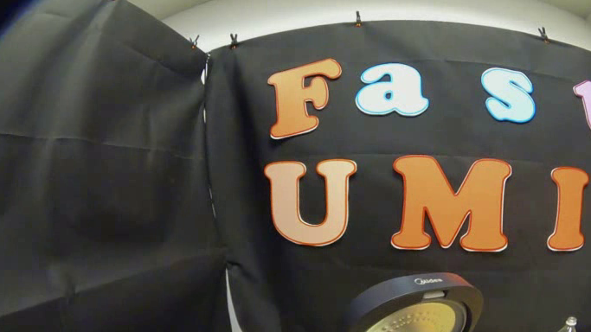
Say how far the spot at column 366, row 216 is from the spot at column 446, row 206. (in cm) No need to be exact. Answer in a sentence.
Measured point to point, the spot at column 366, row 216 and the spot at column 446, row 206 are 25 cm apart.
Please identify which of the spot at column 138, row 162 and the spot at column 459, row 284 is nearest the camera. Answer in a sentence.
The spot at column 138, row 162 and the spot at column 459, row 284 differ in depth, and the closer of them is the spot at column 459, row 284.
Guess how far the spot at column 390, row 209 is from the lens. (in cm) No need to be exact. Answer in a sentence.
Seen from the camera, the spot at column 390, row 209 lies at a depth of 77 cm.
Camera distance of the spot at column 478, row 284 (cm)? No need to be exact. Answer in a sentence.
The estimated depth of the spot at column 478, row 284 from the camera is 62 cm.
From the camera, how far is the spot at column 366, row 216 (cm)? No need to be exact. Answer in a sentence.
The depth of the spot at column 366, row 216 is 80 cm.
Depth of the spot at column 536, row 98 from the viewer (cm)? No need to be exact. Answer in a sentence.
Looking through the camera, the spot at column 536, row 98 is about 64 cm away.
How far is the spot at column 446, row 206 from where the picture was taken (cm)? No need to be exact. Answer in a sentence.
Looking through the camera, the spot at column 446, row 206 is about 70 cm away.
